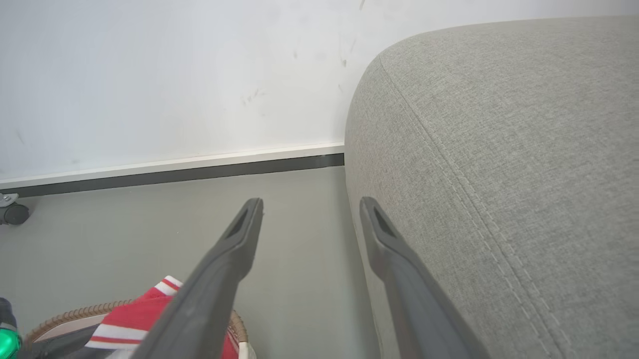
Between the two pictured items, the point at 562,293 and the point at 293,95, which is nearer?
the point at 562,293

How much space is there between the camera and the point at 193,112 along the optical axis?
1.691 ft

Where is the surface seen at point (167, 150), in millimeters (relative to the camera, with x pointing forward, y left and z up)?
(583, 371, 114)

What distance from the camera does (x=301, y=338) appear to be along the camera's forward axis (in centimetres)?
39.2

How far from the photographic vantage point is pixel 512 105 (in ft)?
0.522

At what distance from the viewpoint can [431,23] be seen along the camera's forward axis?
0.404 meters

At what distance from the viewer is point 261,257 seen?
0.494 meters

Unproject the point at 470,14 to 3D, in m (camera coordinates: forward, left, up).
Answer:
(0.391, -0.248, 0.305)

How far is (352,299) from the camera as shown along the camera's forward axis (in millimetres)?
422

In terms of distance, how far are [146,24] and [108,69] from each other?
12.8cm

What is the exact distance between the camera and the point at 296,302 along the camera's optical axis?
0.430 meters

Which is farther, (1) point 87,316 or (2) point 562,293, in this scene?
(1) point 87,316

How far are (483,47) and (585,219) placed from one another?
186mm

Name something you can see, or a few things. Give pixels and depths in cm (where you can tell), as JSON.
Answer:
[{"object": "dark baseboard", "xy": [175, 175], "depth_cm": 64.1}, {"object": "small caster", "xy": [12, 215]}]

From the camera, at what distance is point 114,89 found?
0.471 m

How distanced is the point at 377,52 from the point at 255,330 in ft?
1.755

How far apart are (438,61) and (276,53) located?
1.032ft
